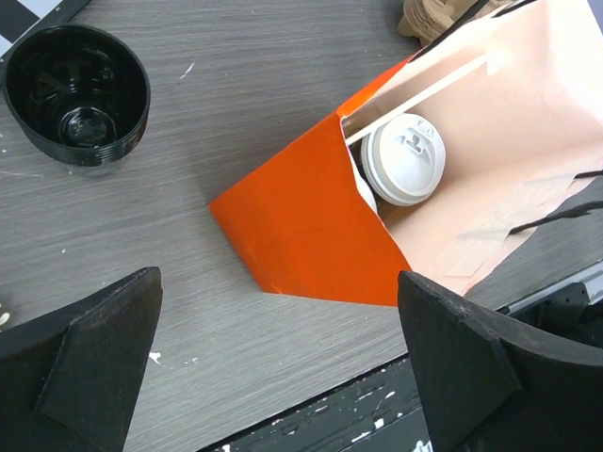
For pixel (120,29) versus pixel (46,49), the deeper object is pixel (120,29).
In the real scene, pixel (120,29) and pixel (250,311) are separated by 0.317 metres, point to point.
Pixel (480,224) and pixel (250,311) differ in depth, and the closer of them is pixel (480,224).
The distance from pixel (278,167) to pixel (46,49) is 0.183 metres.
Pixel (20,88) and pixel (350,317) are 0.378 metres apart.
